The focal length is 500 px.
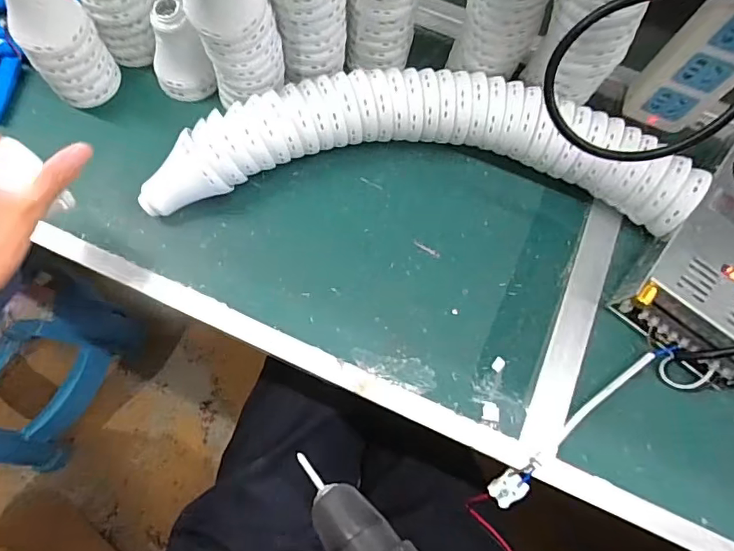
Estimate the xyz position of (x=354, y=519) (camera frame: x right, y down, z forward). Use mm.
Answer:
(-8, 138, 291)

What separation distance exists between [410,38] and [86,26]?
0.30 metres

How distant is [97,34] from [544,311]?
1.591 ft

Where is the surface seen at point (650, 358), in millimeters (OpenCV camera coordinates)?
(238, 69, 448)

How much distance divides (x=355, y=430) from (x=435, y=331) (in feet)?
0.56

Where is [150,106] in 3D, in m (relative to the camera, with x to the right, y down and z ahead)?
(-0.223, -0.174, 0.498)

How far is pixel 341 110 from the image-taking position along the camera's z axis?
1.444ft

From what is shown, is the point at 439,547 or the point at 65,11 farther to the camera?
the point at 439,547

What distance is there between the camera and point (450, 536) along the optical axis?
21.21 inches

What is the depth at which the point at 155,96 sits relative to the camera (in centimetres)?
50.0

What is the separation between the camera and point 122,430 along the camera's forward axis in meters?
1.07

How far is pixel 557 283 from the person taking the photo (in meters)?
0.47

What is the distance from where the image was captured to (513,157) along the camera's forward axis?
1.561 feet

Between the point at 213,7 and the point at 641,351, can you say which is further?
the point at 641,351

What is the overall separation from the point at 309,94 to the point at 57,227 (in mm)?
265

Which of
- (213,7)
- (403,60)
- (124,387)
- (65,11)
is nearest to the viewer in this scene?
(213,7)

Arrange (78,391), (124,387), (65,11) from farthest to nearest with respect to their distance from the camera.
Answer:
(124,387) > (78,391) > (65,11)

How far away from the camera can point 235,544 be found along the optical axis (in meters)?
0.48

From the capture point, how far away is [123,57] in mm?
492

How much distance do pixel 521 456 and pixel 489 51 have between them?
1.162 ft

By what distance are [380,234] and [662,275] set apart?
23.7 cm

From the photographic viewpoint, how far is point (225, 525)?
1.625 feet
